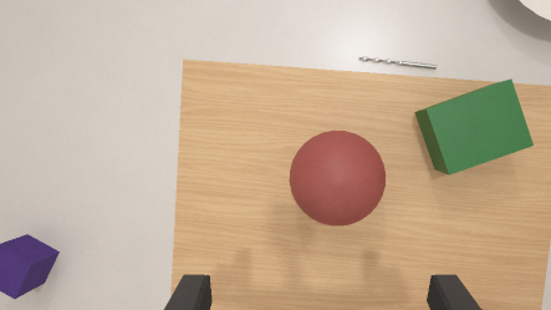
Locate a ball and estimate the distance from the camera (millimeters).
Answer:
(337, 178), 234 millimeters

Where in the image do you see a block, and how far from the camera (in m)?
(474, 127), 0.248 m

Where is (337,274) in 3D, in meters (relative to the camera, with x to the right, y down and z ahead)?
(0.050, 0.096, 0.305)

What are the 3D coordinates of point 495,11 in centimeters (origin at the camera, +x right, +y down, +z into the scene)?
(16.5, -10.7, 27.6)

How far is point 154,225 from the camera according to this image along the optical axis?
325 millimetres

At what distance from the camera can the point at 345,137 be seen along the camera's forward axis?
0.813 ft

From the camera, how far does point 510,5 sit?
0.899 ft

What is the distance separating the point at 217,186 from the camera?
0.314m

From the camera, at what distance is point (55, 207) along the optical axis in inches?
13.21

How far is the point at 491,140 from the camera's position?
0.247 metres

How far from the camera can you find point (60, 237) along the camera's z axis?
337mm

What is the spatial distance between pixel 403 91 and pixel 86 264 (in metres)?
0.295

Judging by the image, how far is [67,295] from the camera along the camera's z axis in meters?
0.340
